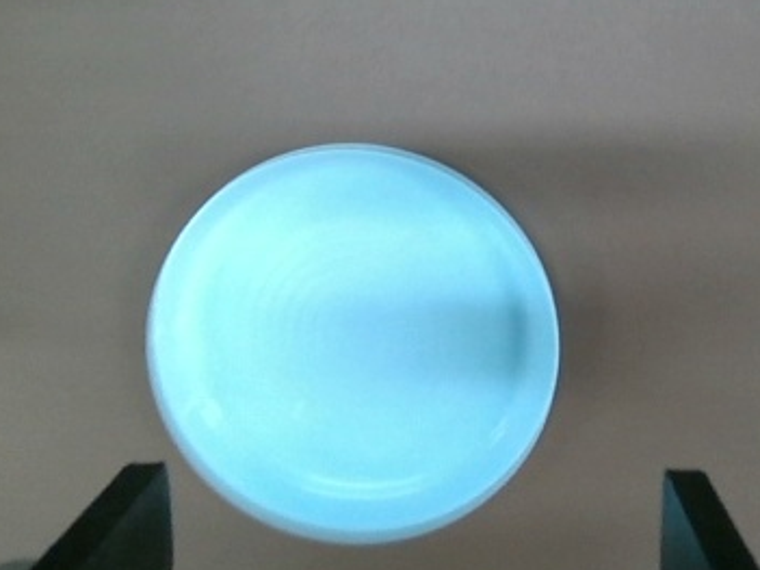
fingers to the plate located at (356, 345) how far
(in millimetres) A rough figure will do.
around 232 millimetres

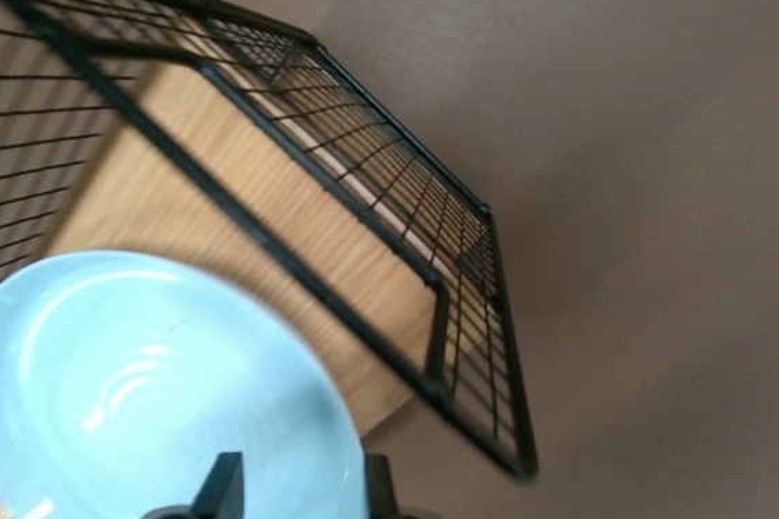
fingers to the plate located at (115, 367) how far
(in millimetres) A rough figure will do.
around 89 millimetres

